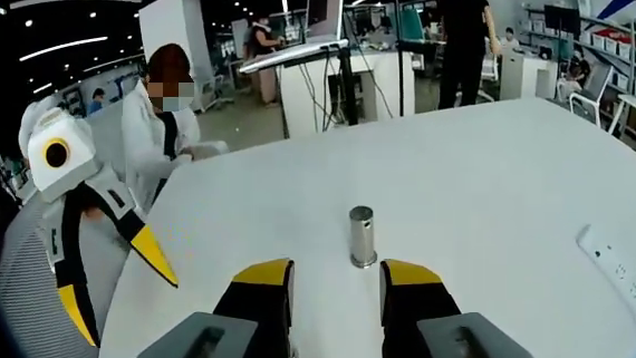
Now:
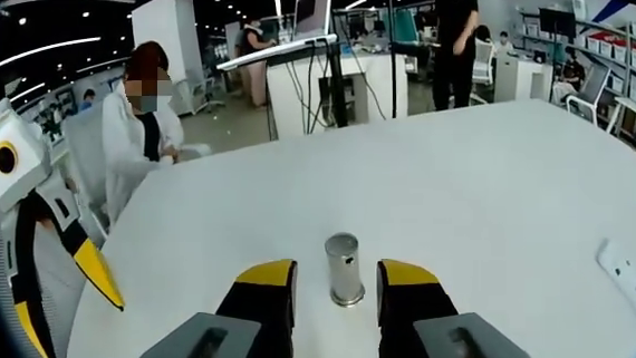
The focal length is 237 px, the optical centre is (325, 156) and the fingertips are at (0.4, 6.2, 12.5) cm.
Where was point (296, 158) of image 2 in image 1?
[310, 156]
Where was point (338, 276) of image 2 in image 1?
[358, 238]
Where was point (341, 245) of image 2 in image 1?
[361, 213]
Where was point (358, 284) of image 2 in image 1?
[372, 251]
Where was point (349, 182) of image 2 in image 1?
[361, 173]
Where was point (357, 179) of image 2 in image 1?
[368, 171]
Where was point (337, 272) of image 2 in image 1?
[357, 235]
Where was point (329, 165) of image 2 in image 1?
[343, 160]
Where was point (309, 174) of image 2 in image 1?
[326, 168]
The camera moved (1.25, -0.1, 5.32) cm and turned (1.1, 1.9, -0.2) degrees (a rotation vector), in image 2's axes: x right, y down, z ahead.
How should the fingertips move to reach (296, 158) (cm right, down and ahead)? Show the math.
Match in image 1: (310, 156)
Lens distortion: too large to triangulate
Estimated depth ≈ 36.8 cm
Right of the camera = (x − centre x) × depth ÷ focal length = (296 − 325) × 36.8 ÷ 237 = -4.5 cm
Down from the camera = (y − centre y) × depth ÷ focal length = (158 − 156) × 36.8 ÷ 237 = 0.3 cm
Offset = (right, down, depth) − fingertips = (-4.5, 0.3, 36.8) − (0.4, 6.2, 12.5) = (-4.9, -5.9, 24.3) cm
Between the fingers? no
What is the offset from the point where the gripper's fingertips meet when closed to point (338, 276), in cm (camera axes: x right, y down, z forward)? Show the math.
Match in image 1: (358, 238)
Lens distortion: too large to triangulate
Estimated depth ≈ 13.4 cm
Right of the camera ≈ 0.8 cm
Down from the camera ≈ 7.4 cm
Offset = (right, down, depth) − fingertips = (0.8, 7.4, 13.4) − (0.4, 6.2, 12.5) = (0.4, 1.2, 0.9) cm
Between the fingers? maybe
